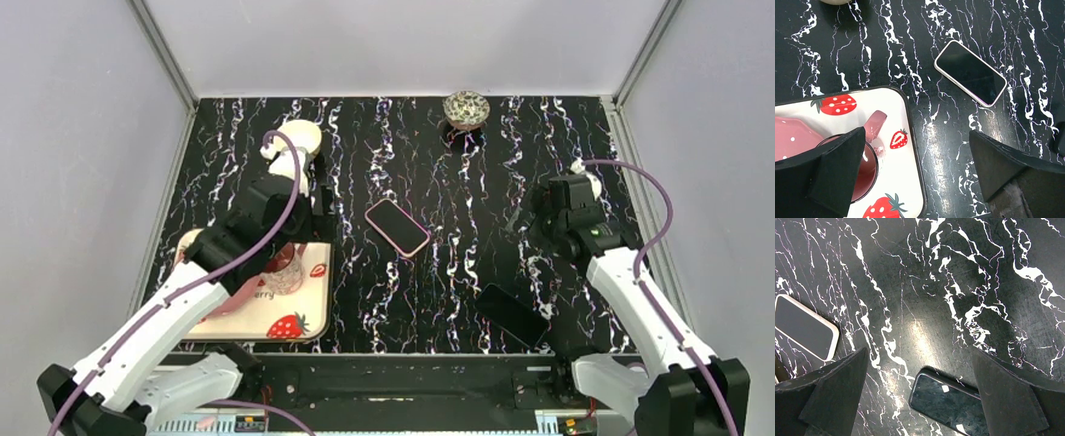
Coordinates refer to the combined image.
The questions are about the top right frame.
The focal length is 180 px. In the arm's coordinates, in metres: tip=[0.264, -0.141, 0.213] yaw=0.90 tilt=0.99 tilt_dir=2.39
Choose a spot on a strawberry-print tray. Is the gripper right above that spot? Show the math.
Strawberry-print tray: at (906, 159)
Where the gripper would land: (906, 132)
Error right in the picture ≈ 0.000 m
Error up in the picture ≈ -0.050 m
Picture right, in the arm's axes = (cos(yaw), sin(yaw)) = (cos(0.90), sin(0.90)) = (0.622, 0.783)
Picture up, in the arm's axes = (-sin(yaw), cos(yaw)) = (-0.783, 0.622)
Move = error right × picture right + error up × picture up = 0.000 × (0.622, 0.783) + (-0.050) × (-0.783, 0.622) = (0.039, -0.031) m
Goal = tip + move = (0.264, -0.141) + (0.039, -0.031) = (0.303, -0.172) m
Distance to move = √(0.039² + (-0.031)²) = 0.050 m
Lined up (within 0.02 m)? 0.050 ≥ 0.02, so no
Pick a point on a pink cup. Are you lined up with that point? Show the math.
Pink cup: at (872, 125)
Where the gripper would land: (906, 132)
Error right in the picture ≈ -0.051 m
Error up in the picture ≈ 0.009 m
Picture right, in the arm's axes = (cos(yaw), sin(yaw)) = (cos(0.90), sin(0.90)) = (0.622, 0.783)
Picture up, in the arm's axes = (-sin(yaw), cos(yaw)) = (-0.783, 0.622)
Move = error right × picture right + error up × picture up = -0.051 × (0.622, 0.783) + 0.009 × (-0.783, 0.622) = (-0.039, -0.034) m
Goal = tip + move = (0.264, -0.141) + (-0.039, -0.034) = (0.225, -0.175) m
Distance to move = √((-0.039)² + (-0.034)²) = 0.052 m
Lined up (within 0.02 m)? 0.052 ≥ 0.02, so no
